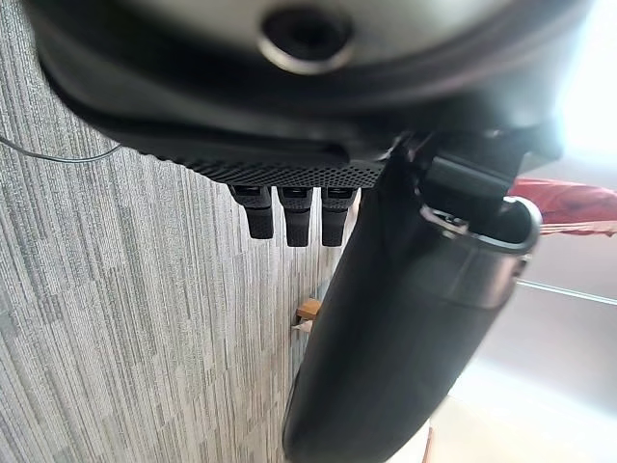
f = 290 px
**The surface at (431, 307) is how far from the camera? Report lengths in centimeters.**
6.1 cm

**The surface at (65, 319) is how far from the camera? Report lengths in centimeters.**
68.9 cm

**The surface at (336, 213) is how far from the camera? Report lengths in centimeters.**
16.2 cm

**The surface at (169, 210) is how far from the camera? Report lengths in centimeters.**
88.4 cm

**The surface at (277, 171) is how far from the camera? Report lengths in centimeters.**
9.2 cm

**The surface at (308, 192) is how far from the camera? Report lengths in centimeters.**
15.4 cm

